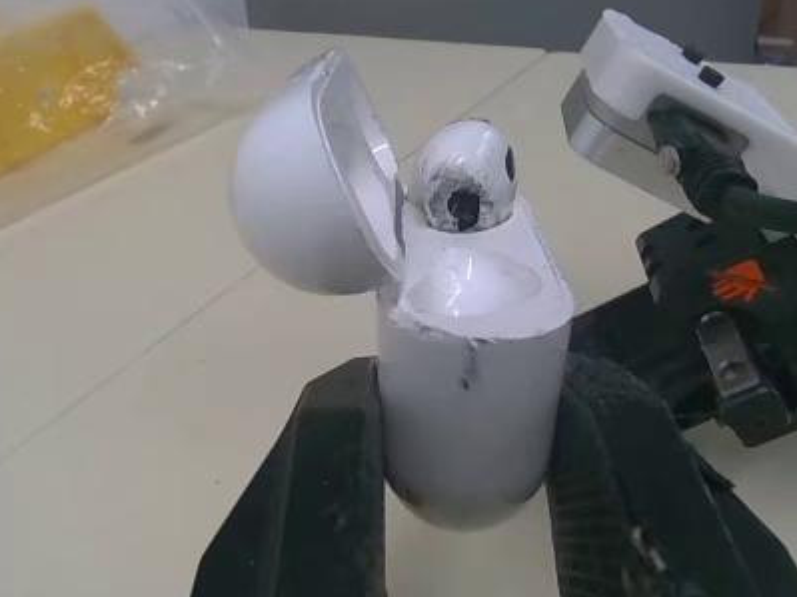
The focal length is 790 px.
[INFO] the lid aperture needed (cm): 1.8
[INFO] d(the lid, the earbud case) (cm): 2.1
